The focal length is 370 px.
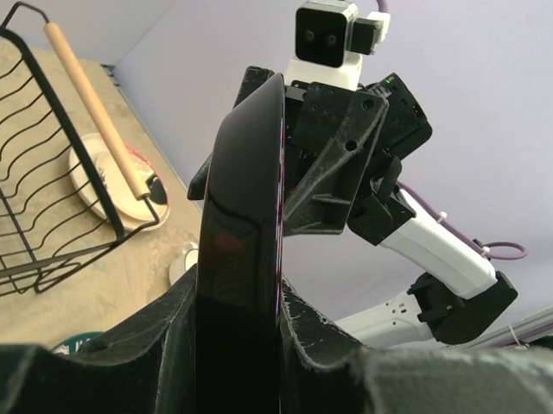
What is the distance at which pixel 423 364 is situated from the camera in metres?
0.033

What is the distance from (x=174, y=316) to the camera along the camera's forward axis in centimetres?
8.8

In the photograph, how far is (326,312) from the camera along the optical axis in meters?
0.910

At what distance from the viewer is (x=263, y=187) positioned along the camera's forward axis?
0.338 ft

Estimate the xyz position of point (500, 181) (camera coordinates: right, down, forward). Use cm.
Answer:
(43.7, -5.0, 74.8)

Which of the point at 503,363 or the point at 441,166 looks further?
the point at 441,166

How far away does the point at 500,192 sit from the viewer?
0.751m

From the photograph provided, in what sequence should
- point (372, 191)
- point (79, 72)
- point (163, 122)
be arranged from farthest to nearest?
1. point (163, 122)
2. point (79, 72)
3. point (372, 191)

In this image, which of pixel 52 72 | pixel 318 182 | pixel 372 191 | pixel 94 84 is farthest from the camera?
pixel 94 84

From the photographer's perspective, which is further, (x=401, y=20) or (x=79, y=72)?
(x=401, y=20)

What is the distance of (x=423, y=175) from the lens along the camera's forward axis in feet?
2.581

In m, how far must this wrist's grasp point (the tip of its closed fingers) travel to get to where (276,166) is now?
0.058

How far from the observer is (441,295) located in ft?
1.716

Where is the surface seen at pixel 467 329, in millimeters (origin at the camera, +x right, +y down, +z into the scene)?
(256, 165, 512)

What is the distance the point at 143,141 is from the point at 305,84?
0.644 meters

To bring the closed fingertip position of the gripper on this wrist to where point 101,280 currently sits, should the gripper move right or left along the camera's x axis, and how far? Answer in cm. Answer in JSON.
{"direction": "left", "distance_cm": 24.7}

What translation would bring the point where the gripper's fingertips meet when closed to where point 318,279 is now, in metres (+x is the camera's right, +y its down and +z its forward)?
(0.114, 0.148, 0.751)

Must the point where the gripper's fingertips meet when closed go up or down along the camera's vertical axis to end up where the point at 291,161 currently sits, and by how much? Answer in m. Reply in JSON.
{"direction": "up", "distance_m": 0.060}

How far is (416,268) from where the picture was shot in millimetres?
827

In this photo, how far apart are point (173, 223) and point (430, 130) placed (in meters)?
0.556

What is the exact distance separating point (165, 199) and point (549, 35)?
75.9 cm

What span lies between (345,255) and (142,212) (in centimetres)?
46.4

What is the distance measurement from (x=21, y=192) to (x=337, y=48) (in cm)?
47.7

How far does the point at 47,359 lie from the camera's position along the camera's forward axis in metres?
0.032

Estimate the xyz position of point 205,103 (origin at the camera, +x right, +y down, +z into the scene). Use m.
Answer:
(-0.174, -0.251, 0.897)

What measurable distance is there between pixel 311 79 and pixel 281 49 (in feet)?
1.906
